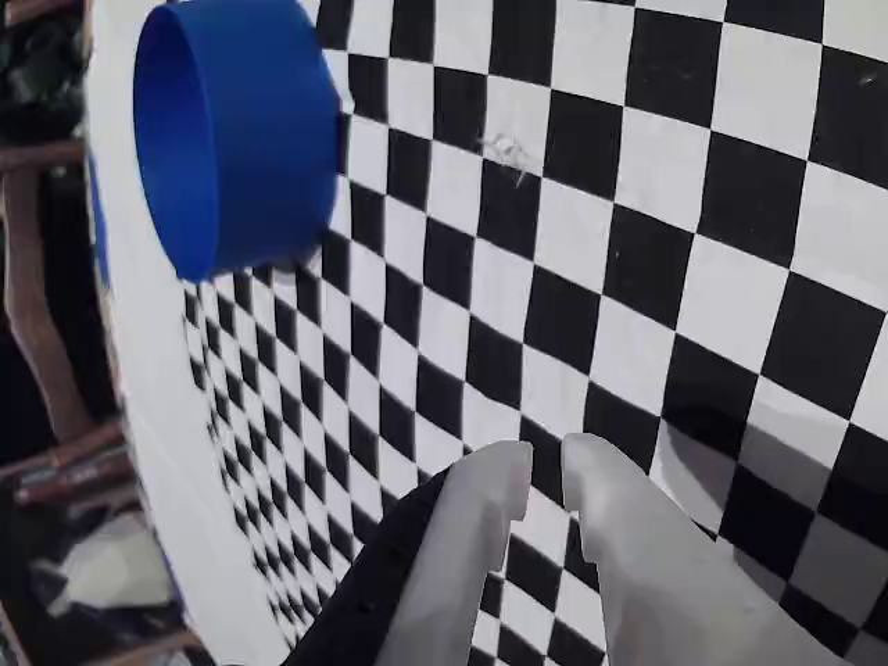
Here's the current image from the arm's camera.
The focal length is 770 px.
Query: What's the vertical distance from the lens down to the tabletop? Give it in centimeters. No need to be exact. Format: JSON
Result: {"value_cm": 12}
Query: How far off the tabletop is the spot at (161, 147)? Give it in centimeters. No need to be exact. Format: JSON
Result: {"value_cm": 3}
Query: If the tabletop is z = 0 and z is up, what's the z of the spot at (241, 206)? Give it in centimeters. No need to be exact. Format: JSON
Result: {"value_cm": 3}
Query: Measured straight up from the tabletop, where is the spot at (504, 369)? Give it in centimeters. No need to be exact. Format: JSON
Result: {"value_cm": 0}
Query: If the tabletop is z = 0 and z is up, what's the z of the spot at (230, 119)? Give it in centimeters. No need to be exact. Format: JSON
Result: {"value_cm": 4}
